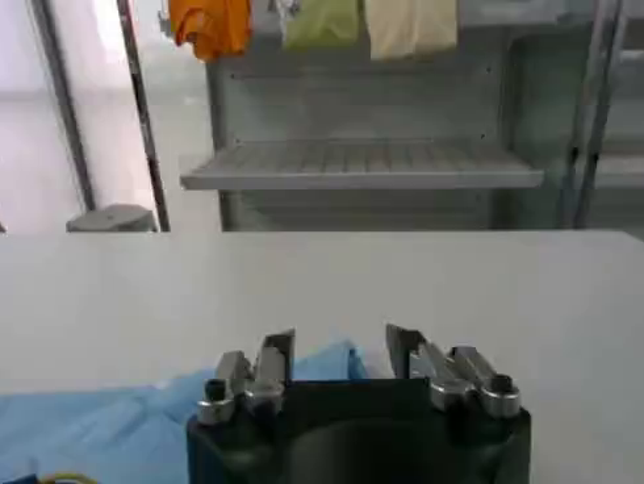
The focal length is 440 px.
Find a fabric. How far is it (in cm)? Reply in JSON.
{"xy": [412, 25], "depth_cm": 93.5}
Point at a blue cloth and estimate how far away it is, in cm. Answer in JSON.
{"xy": [108, 434], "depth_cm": 27.3}
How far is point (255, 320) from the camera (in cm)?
38.7
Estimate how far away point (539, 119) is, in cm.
130.0
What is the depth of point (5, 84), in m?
1.693
